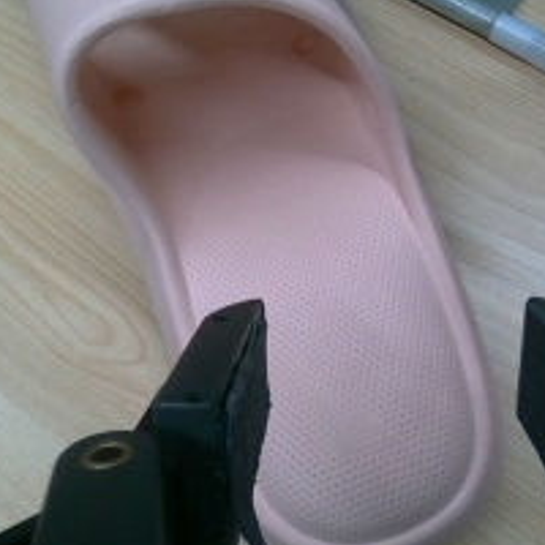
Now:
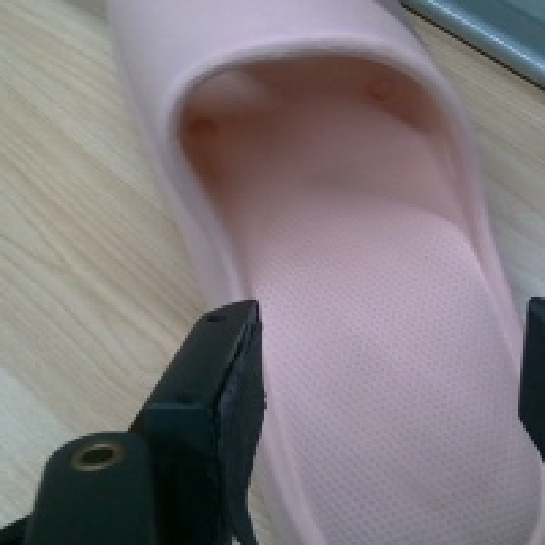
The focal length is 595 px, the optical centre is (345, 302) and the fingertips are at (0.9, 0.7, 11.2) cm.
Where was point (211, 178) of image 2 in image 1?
[133, 145]
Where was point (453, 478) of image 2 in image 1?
[390, 419]
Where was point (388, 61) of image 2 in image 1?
[283, 7]
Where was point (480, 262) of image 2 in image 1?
[407, 211]
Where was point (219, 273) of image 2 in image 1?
[143, 238]
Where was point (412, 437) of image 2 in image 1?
[347, 384]
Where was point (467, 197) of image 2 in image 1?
[389, 148]
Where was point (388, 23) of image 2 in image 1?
out of view
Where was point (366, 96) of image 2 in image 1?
[291, 52]
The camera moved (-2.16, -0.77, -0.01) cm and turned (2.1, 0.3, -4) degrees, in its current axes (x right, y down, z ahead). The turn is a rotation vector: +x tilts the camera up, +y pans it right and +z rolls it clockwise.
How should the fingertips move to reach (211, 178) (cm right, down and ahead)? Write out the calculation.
Same point in image 1: (133, 145)
Lens distortion: small
Corrected for the turn = (133, 145) rotated by (-2.1, -0.3, 4) degrees = (142, 153)
Disparity in x = 142 - 211 = -69 px
Pixels from centre = 142 - 345 = -203 px
Depth = (focal length · move right - pixels from centre · move ahead) / disparity = (595 · (-2.16) - (-203) · (-0.01)) / (-69) = (-1285.2 - 2.03) / (-69) = -1287.23 / (-69) = 18.7 cm
Right of the camera = (x - centre x) · depth / focal length = (211 - 345) · 18.7 / 595 = -4.2 cm
Down from the camera = (y - centre y) · depth / focal length = (178 - 302) · 18.7 / 595 = -3.9 cm
Offset = (right, down, depth) - fingertips = (-4.2, -3.9, 18.7) - (0.9, 0.7, 11.2) = (-5.1, -4.6, 7.5) cm
Would closing now pinch that exact spot? no
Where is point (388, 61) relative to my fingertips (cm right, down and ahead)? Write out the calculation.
Same point in image 1: (283, 7)
Lens distortion: small
Corrected for the turn = (283, 7) rotated by (-2.1, -0.3, 4) degrees = (301, 30)
Disparity in x = 301 - 388 = -87 px
Pixels from centre = 301 - 345 = -44 px
Depth = (focal length · move right - pixels from centre · move ahead) / disparity = (595 · (-2.16) - (-44) · (-0.01)) / (-87) = (-1285.2 - 0.44) / (-87) = -1285.64 / (-87) = 14.8 cm
Right of the camera = (x - centre x) · depth / focal length = (388 - 345) · 14.8 / 595 = 1.1 cm
Down from the camera = (y - centre y) · depth / focal length = (61 - 302) · 14.8 / 595 = -6.0 cm
Offset = (right, down, depth) - fingertips = (1.1, -6.0, 14.8) - (0.9, 0.7, 11.2) = (0.2, -6.7, 3.6) cm
Would closing now pinch that exact spot? no
